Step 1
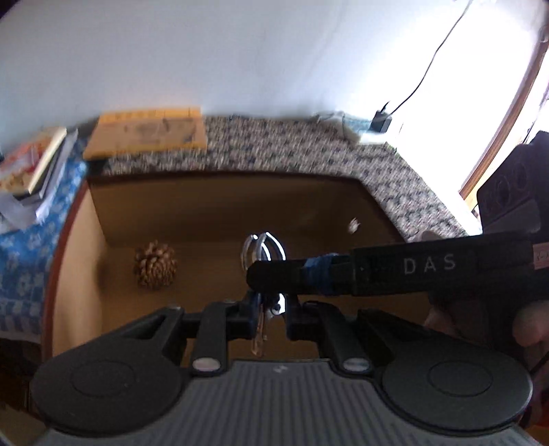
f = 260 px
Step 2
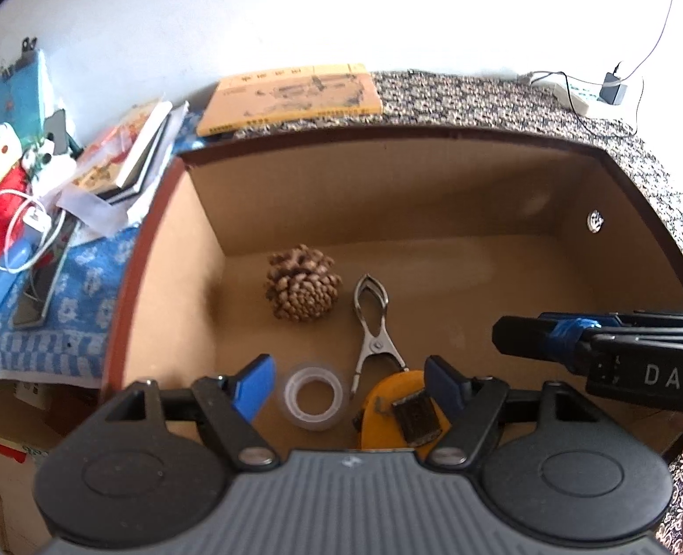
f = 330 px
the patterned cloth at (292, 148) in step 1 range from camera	21.7 inches
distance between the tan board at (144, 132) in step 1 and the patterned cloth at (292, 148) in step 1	12.7 inches
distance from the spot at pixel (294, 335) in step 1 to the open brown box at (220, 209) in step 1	8.3 inches
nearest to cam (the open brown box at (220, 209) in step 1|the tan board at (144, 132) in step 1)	the open brown box
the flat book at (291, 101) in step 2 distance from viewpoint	16.0 inches
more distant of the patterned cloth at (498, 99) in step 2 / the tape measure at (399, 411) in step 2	the patterned cloth
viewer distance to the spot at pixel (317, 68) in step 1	22.5 inches
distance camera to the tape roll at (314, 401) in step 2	7.7 inches
